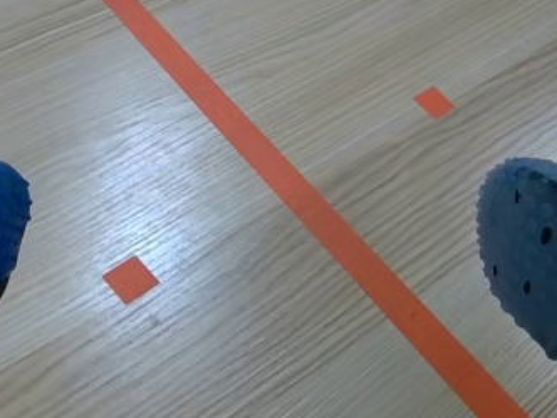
Which is farther out, point (281, 59) or point (31, 353)?
=> Point (281, 59)
As seen in the photo, which lies farther from the camera: point (395, 183) or point (416, 41)?
=> Point (416, 41)
How much distance lies between point (145, 343) and point (143, 408), point to point?
=> 3.0 centimeters
I'd like the distance from the camera to point (52, 205).
=> 33.4 centimeters
What's the z-distance of point (145, 343) from the camera?
=> 30.4 centimeters
